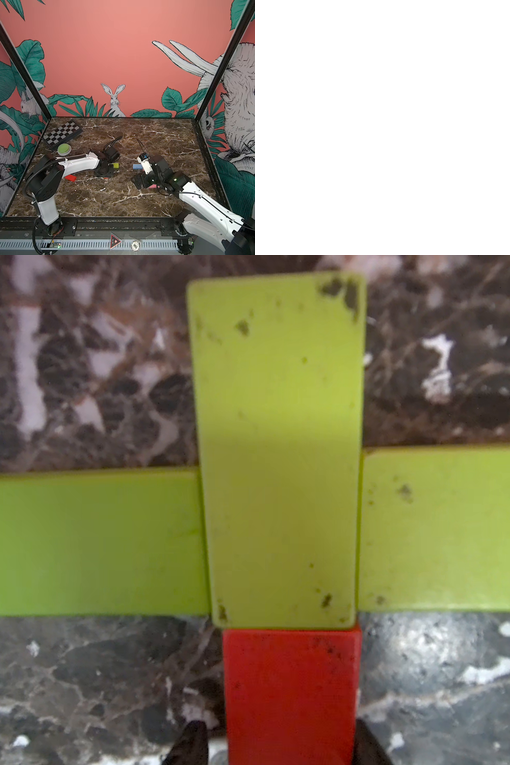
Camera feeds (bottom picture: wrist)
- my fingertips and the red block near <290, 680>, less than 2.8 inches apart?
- Yes.
